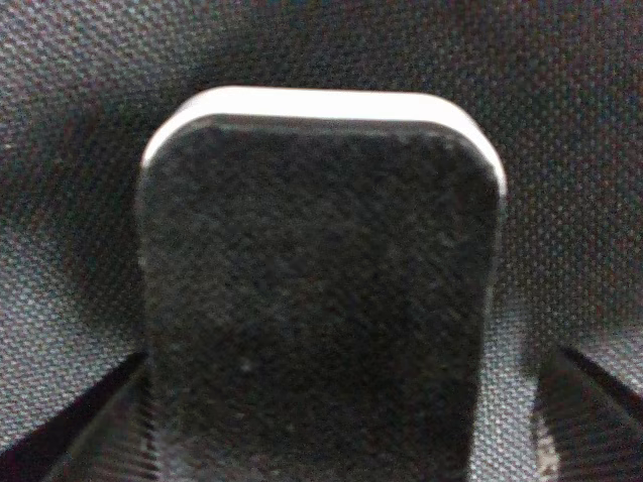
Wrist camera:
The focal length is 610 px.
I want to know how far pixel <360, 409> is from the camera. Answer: 0.101 m.
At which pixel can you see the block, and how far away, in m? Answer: <323, 303>, 0.094 m
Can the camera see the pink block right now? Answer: Nope.
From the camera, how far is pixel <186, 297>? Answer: 0.094 m.
